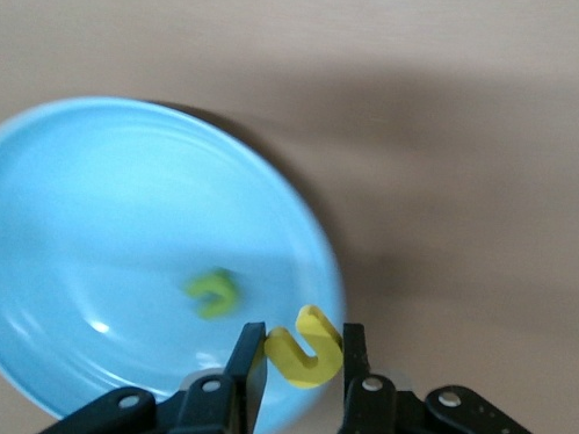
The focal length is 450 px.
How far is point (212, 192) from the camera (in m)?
0.22
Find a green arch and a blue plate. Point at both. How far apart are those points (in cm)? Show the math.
Green arch: at (212, 290), depth ≈ 23.3 cm
Blue plate: at (59, 243), depth ≈ 23.6 cm
Offset across the image ≈ 8.6 cm
Depth offset = 23.6 - 23.3 = 0.3 cm
Distance = √(offset across the image² + depth offset²) = √(8.6² + 0.3²) = 8.6 cm
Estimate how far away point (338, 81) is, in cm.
20.4
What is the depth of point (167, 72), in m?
0.21
